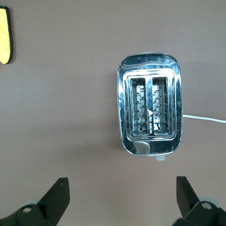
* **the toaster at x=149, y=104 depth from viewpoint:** 0.436 metres
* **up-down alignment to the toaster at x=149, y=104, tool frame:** 0.049 metres up
